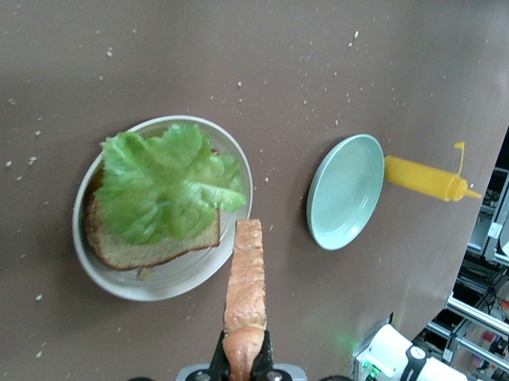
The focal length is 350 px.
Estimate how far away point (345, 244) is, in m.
0.632
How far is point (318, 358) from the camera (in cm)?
79.7
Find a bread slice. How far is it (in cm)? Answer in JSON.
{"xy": [244, 313], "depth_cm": 14.3}
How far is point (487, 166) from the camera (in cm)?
122.7
